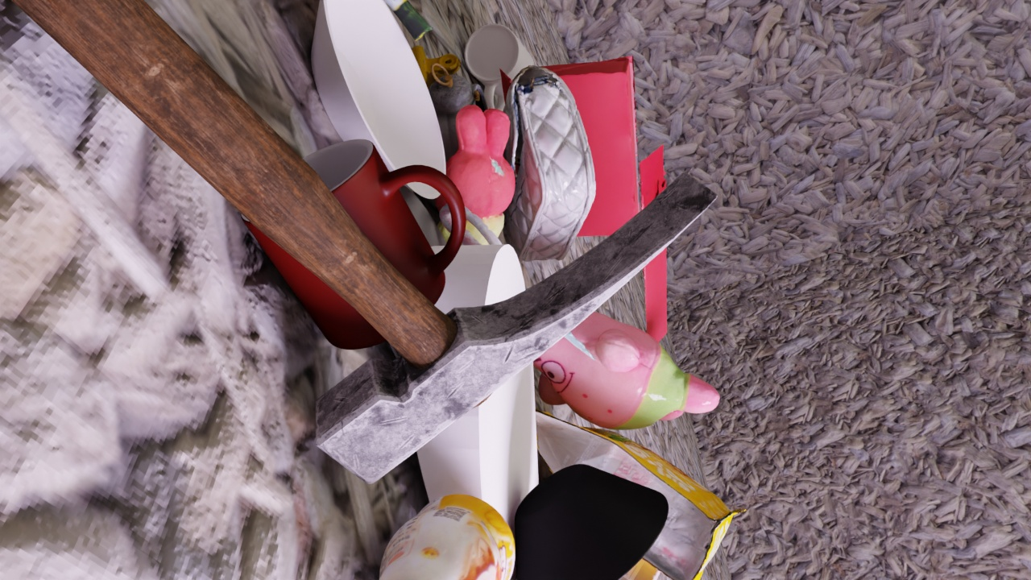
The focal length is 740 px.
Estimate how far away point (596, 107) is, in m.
0.909
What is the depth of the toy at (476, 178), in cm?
63.8
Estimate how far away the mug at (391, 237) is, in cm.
37.6
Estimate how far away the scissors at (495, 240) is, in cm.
59.8
